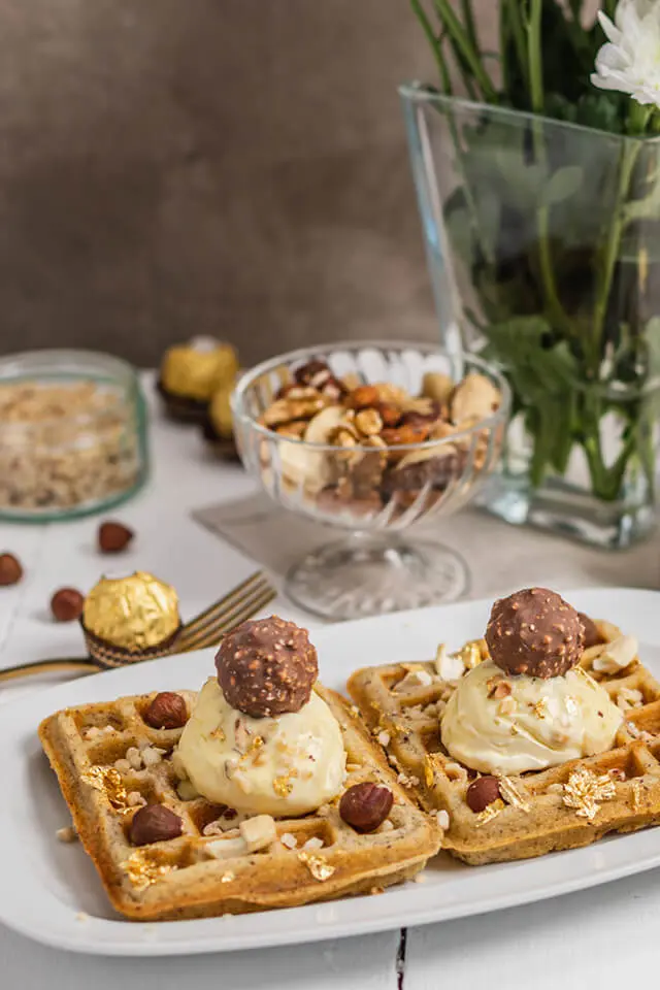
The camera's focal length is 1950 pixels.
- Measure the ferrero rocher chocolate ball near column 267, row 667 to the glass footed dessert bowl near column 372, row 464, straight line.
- 154 millimeters.
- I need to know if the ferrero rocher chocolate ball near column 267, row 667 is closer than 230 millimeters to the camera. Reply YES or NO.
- NO.
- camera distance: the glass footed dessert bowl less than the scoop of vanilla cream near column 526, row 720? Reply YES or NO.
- NO.
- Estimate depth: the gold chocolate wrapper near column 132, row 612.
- 646 millimeters.
